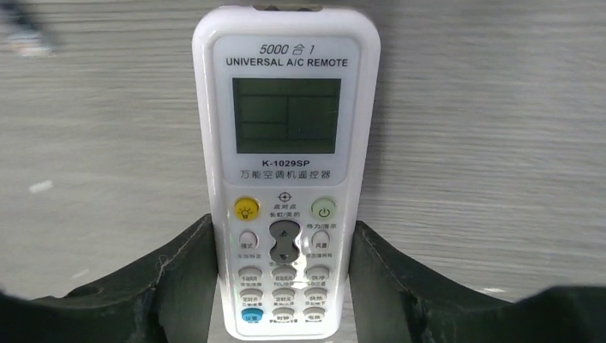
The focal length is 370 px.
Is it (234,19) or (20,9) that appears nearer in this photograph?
(234,19)

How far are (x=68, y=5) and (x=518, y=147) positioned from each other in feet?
0.641

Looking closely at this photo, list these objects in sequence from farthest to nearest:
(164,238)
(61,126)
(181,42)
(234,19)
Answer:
(164,238) → (61,126) → (181,42) → (234,19)

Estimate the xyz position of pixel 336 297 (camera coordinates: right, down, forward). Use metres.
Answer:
(0.013, 0.048, 0.141)

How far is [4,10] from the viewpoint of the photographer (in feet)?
0.522

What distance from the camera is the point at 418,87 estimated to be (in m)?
0.147

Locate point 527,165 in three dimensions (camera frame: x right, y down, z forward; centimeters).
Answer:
(9.2, -0.2, 15.4)

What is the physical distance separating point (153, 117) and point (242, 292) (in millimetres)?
92

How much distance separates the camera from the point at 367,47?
0.322ft

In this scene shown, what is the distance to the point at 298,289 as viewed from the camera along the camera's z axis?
0.452ft

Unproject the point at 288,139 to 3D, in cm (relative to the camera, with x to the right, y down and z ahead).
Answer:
(-0.4, -0.9, 10.9)

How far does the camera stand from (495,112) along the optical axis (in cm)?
14.7

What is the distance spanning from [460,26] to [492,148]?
5.1cm

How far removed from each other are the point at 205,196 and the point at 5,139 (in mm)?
112

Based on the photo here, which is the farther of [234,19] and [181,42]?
[181,42]

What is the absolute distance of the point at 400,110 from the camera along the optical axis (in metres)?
0.152

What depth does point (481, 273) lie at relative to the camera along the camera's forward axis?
0.595 ft

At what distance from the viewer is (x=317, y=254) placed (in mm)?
130

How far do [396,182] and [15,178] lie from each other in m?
0.206

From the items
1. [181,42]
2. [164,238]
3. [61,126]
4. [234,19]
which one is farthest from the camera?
[164,238]

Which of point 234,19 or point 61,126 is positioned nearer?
point 234,19

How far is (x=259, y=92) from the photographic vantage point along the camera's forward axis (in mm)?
102

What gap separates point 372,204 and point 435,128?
0.044 metres
